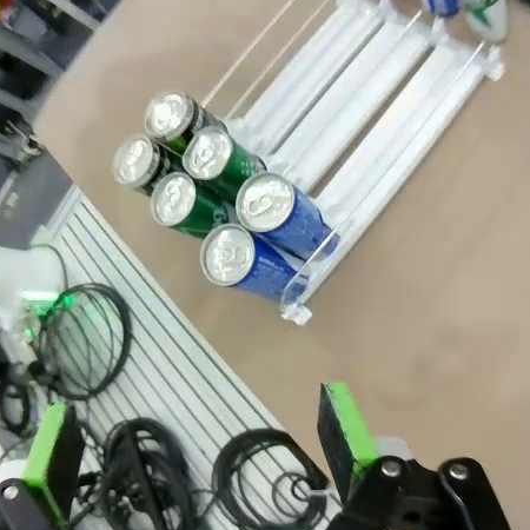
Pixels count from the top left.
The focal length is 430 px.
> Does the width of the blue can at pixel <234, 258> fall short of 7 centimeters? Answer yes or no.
Yes
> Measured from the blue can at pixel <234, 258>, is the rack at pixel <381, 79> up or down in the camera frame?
up
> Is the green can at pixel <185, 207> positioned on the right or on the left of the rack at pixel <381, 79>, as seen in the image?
left
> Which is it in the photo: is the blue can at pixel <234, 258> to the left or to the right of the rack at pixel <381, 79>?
left
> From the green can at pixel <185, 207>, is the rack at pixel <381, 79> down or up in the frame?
up
